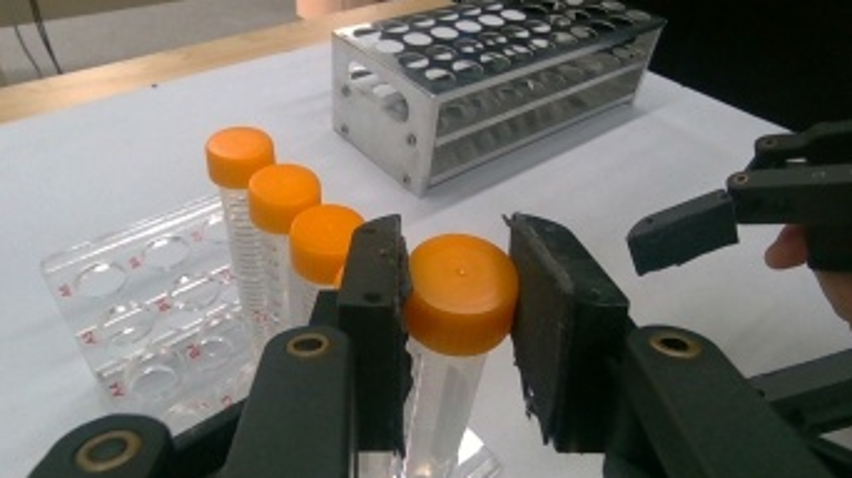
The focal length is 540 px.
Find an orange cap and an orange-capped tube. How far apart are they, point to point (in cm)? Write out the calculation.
Orange cap: pixel (240, 145), depth ~ 16.6 cm
Orange-capped tube: pixel (464, 275), depth ~ 10.1 cm
Offset across the image ~ 7.2 cm
Depth offset = 16.6 - 10.1 = 6.5 cm
Total distance = sqrt(offset across the image**2 + depth offset**2) = sqrt(7.2**2 + 6.5**2) = 9.7 cm
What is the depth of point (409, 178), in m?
0.35
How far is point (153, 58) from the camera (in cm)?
51.1
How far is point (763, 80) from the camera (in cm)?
92.5
